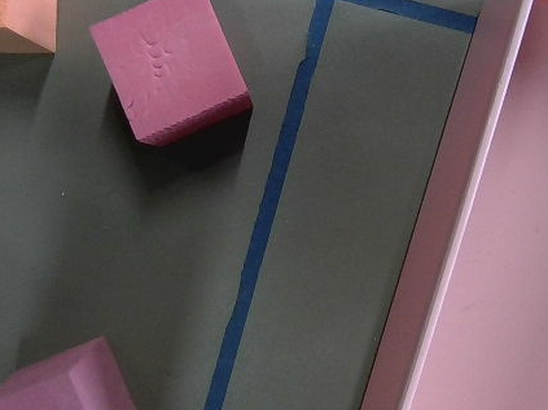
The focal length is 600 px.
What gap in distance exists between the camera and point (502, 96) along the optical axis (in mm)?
243

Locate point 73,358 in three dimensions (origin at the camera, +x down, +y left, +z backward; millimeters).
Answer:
(83, 109, -329)

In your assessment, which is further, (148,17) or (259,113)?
(259,113)

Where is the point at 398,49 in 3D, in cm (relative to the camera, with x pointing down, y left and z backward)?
(-9.0, -7.2, -34.3)

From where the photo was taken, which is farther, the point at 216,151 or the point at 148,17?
the point at 216,151

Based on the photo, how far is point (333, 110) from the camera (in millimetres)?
346

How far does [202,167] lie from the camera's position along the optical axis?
350 mm

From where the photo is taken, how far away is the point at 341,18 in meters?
0.343

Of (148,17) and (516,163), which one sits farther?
(516,163)

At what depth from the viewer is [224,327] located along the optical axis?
35.7cm

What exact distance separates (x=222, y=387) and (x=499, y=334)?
0.538 ft

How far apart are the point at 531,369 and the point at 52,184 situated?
299 mm

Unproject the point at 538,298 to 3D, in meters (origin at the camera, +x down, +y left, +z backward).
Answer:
(0.053, -0.152, -0.349)

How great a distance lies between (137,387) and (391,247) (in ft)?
0.561

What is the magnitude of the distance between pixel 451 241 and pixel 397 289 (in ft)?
0.338

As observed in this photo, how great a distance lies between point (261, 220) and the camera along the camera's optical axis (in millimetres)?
352

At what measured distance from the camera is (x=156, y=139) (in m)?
0.308

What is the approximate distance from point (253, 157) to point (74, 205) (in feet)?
0.359

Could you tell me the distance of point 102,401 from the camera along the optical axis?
0.322 m

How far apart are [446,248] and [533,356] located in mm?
143

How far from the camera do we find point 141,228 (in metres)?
0.354
